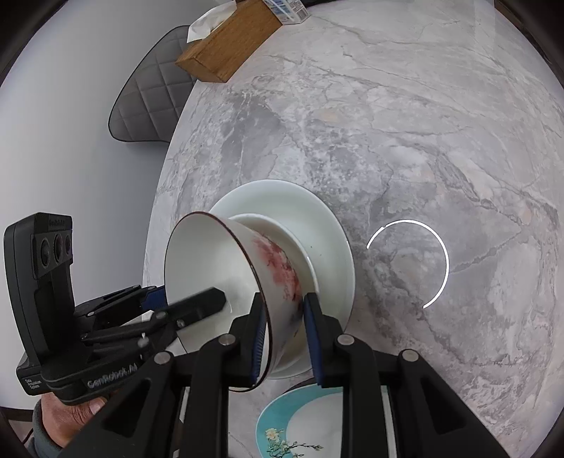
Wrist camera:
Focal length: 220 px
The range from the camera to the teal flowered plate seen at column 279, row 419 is 16 cm.
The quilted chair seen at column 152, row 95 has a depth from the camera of 51 cm.
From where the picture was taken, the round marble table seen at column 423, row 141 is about 16 cm away.
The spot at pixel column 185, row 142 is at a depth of 35 cm.
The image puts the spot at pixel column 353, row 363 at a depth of 6 cm.
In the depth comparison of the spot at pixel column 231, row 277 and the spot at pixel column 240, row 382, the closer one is the spot at pixel column 240, row 382.
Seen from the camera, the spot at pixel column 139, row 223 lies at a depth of 73 cm.
